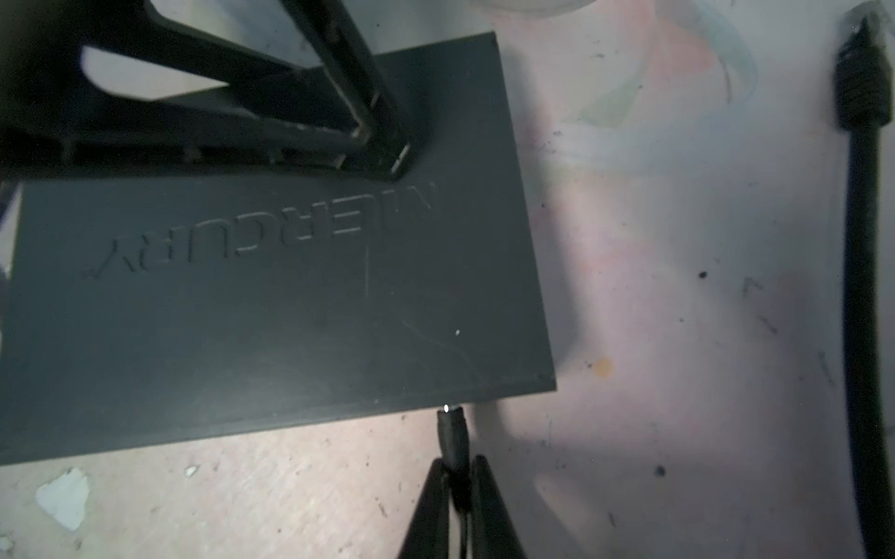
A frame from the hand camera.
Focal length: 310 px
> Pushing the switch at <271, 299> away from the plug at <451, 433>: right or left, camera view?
Left.
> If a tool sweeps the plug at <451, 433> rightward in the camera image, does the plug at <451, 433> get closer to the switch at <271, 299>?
No.
